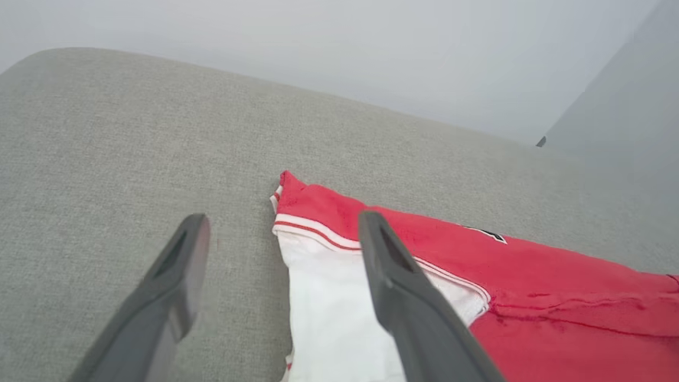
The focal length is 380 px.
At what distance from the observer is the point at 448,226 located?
0.340m

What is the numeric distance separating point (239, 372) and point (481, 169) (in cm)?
34.1

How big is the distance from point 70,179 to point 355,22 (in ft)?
1.628

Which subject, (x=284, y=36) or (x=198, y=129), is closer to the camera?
(x=198, y=129)

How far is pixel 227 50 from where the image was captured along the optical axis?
62.7 centimetres

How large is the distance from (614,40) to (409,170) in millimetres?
539

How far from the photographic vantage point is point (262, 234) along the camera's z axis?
11.48 inches

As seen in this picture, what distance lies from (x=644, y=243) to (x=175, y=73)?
1.867 feet

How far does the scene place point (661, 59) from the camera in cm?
67.4

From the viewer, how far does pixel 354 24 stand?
613 millimetres

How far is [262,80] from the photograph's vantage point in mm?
453

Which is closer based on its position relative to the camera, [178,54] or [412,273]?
[412,273]

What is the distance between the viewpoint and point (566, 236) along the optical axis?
16.19 inches

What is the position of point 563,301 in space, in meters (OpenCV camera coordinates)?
(0.176, 0.087, 0.326)

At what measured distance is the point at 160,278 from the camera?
0.077 m

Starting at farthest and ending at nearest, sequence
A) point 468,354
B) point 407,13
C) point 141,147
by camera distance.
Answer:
point 407,13, point 141,147, point 468,354

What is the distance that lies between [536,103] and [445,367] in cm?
81.3

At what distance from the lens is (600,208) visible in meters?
0.480

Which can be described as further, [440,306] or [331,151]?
[331,151]

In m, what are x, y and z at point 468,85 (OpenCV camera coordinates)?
(0.240, -0.198, 0.723)

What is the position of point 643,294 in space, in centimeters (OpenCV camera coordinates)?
(26.6, 9.0, 36.4)

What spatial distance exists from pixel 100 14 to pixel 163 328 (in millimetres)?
687

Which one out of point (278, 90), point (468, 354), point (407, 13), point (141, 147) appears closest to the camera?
point (468, 354)
